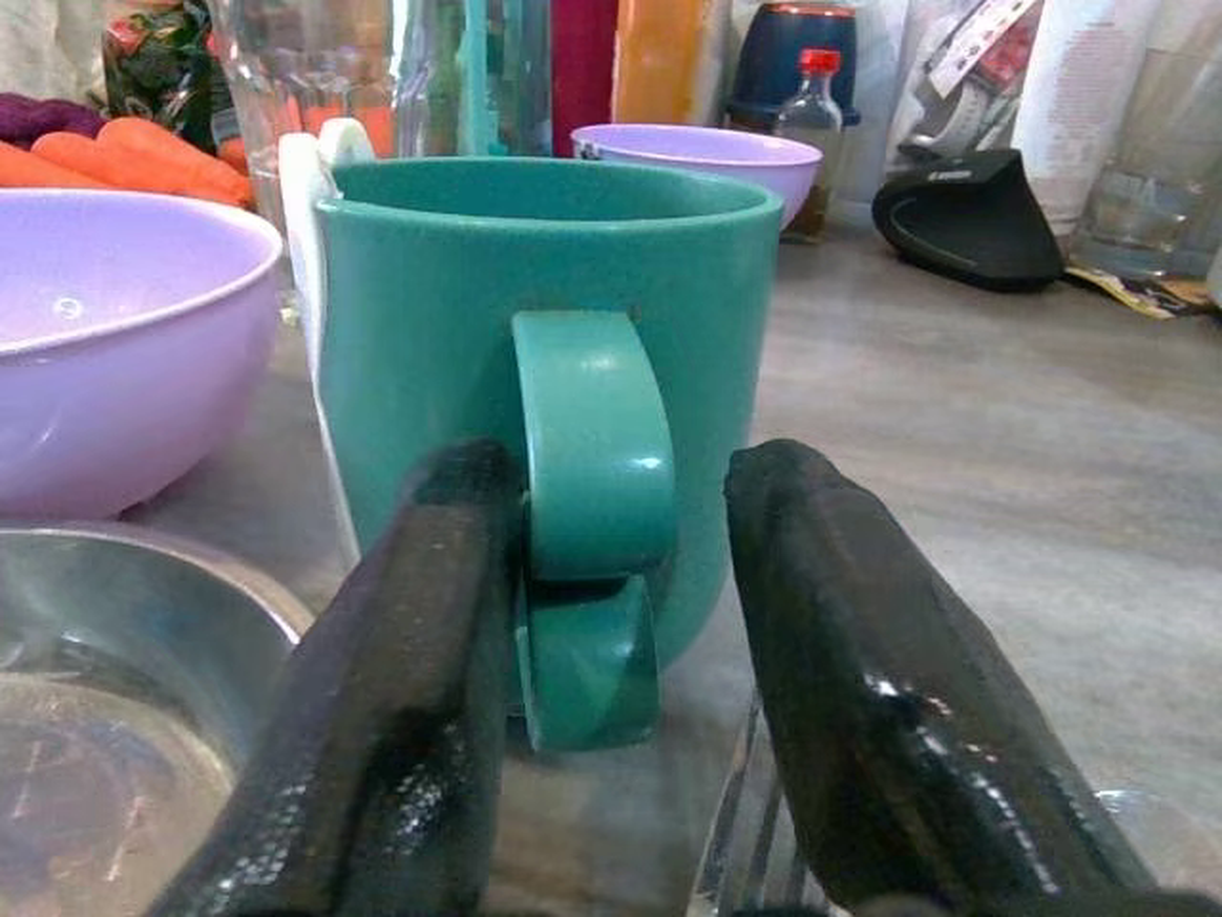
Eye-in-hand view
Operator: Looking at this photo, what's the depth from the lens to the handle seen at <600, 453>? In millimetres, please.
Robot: The handle seen at <600, 453> sits about 85 millimetres away.
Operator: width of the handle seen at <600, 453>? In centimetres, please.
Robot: Probably around 1.6 centimetres.
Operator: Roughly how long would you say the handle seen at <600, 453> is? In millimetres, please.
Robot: Somewhere around 57 millimetres.
